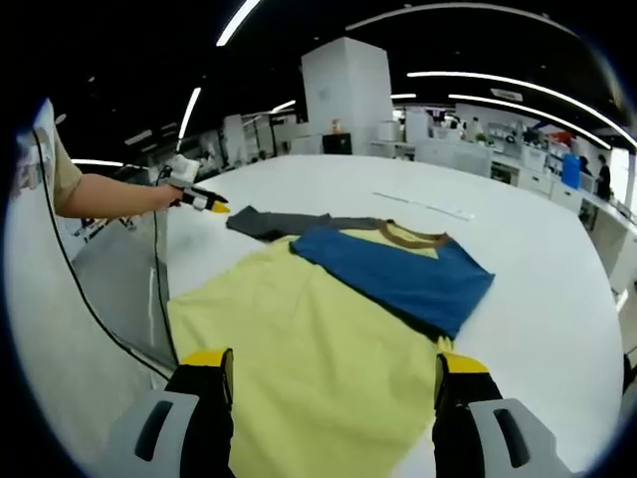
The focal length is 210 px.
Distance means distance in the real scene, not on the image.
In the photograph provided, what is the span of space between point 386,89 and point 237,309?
373.7 cm

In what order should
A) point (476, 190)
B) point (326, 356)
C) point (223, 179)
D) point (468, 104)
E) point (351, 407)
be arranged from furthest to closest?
1. point (468, 104)
2. point (223, 179)
3. point (476, 190)
4. point (326, 356)
5. point (351, 407)

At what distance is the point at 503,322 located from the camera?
0.177 m

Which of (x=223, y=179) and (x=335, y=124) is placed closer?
(x=223, y=179)

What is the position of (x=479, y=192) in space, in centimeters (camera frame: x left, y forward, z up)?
(-50.5, 55.0, 20.4)

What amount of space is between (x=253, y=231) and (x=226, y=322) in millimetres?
260

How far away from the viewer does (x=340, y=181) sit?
724 mm

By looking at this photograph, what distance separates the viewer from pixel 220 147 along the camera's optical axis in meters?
4.526

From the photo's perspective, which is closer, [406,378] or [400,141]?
[406,378]

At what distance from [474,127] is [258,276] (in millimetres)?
6626

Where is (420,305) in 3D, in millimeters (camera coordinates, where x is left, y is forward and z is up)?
(-104, 216, -58)

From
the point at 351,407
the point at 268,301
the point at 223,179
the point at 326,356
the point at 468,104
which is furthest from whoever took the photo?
the point at 468,104

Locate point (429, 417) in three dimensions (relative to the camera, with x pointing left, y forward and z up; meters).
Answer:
(-0.081, 0.116, -0.131)

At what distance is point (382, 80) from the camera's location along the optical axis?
2446 mm

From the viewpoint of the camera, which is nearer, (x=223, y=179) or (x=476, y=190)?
(x=476, y=190)

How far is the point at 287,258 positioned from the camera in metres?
0.341

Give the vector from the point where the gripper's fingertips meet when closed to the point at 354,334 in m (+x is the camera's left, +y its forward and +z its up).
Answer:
(-0.017, 0.078, -0.027)

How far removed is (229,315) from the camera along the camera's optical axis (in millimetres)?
248

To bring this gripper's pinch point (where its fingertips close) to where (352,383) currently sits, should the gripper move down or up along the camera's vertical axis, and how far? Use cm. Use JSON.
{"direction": "down", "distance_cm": 5.9}

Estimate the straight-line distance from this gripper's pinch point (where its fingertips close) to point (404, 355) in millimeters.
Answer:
87

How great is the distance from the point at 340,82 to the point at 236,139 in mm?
3563

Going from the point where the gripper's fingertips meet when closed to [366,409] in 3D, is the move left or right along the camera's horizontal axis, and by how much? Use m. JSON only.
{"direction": "right", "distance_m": 0.021}

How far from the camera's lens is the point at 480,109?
11.991ft

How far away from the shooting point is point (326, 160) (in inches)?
47.06

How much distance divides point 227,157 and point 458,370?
594.1cm

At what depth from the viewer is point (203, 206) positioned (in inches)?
17.29

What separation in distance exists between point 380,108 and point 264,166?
7.932 feet
